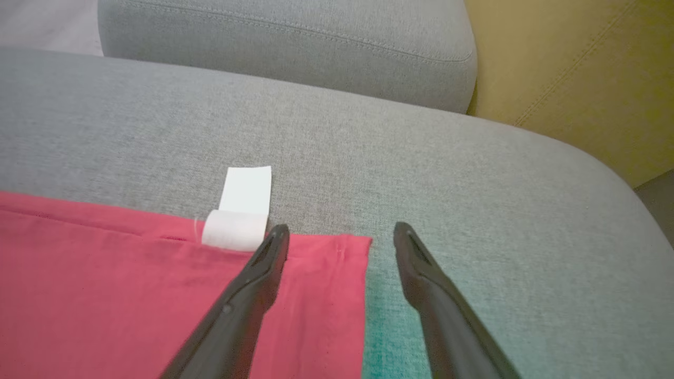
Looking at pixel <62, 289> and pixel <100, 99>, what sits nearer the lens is pixel <62, 289>.
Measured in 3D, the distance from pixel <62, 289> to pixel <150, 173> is 3 inches.
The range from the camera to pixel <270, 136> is 7 inches.
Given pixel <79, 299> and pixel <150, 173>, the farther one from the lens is pixel <150, 173>.
